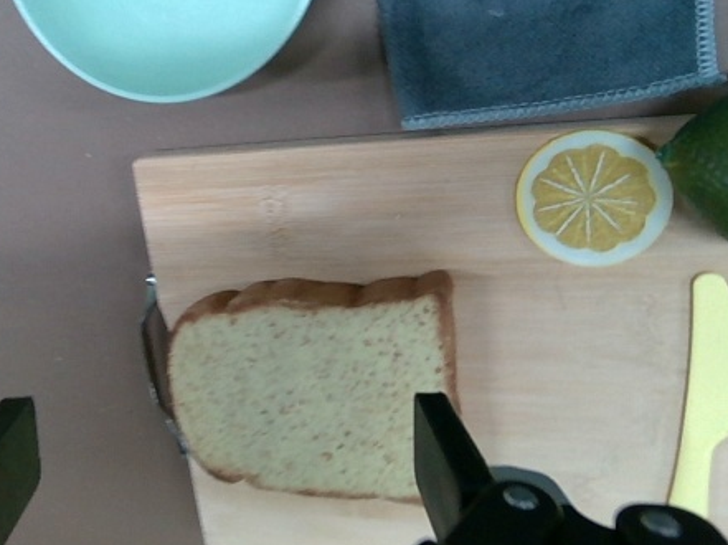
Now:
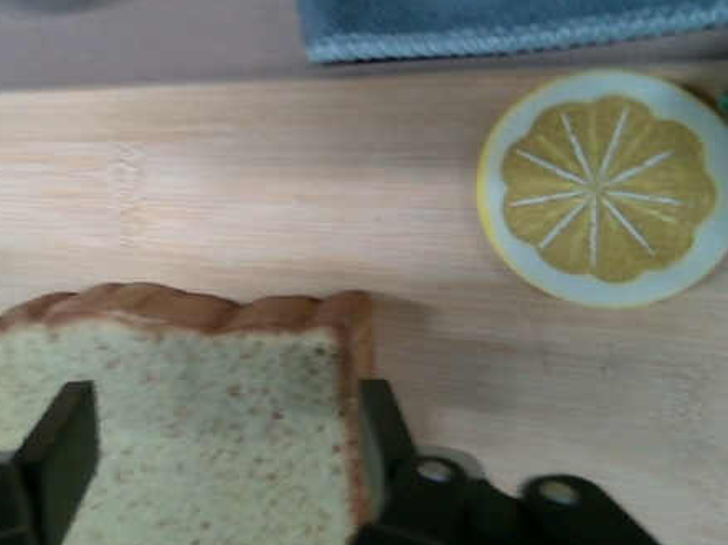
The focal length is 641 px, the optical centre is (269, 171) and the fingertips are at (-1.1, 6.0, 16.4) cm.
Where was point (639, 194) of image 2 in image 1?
[613, 199]
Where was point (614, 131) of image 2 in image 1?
[597, 164]
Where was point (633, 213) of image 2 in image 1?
[610, 210]
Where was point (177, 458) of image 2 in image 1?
[327, 391]
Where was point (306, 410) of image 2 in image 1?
[417, 348]
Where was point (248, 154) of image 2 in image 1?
[364, 189]
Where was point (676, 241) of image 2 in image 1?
[635, 225]
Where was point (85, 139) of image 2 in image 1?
[242, 185]
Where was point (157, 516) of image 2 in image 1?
[312, 432]
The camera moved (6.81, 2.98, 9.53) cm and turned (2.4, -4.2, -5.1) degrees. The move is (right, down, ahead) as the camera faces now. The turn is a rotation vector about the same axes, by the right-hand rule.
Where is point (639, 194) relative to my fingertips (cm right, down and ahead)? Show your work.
Same point in image 1: (613, 199)
Lens distortion: small
With the camera's turn undone = (613, 199) rotated by (-2.4, 4.2, 5.1) degrees = (672, 262)
Parallax in y = 262 − 194 = 68 px
Pixels from centre = 262 − 171 = 91 px
Depth = (focal length × move down − pixels from centre × move ahead) / parallax = (641 × 2.98 − 91 × 9.53) / 68 = (1910.18 − 867.23) / 68 = 1042.95 / 68 = 15.3 cm
Right of the camera = (x − centre x) × depth / focal length = (639 − 269) × 15.3 / 641 = 8.8 cm
Down from the camera = (y − centre y) × depth / focal length = (194 − 171) × 15.3 / 641 = 0.5 cm
From the fingertips = (right, down, depth) − fingertips = (8.8, 0.5, 15.3) − (-1.1, 6.0, 16.4) = (9.9, -5.5, -1.1) cm
Between the fingers? no
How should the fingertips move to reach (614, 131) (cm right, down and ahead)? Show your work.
Same point in image 1: (597, 164)
Lens distortion: small
With the camera's turn undone = (597, 164) rotated by (-2.4, 4.2, 5.1) degrees = (657, 224)
Parallax in y = 224 − 131 = 93 px
Pixels from centre = 224 − 171 = 53 px
Depth = (focal length × move down − pixels from centre × move ahead) / parallax = (641 × 2.98 − 53 × 9.53) / 93 = (1910.18 − 505.09) / 93 = 1405.09 / 93 = 15.1 cm
Right of the camera = (x − centre x) × depth / focal length = (614 − 269) × 15.1 / 641 = 8.1 cm
Down from the camera = (y − centre y) × depth / focal length = (131 − 171) × 15.1 / 641 = -0.9 cm
From the fingertips = (right, down, depth) − fingertips = (8.1, -0.9, 15.1) − (-1.1, 6.0, 16.4) = (9.2, -6.9, -1.3) cm
Between the fingers? no
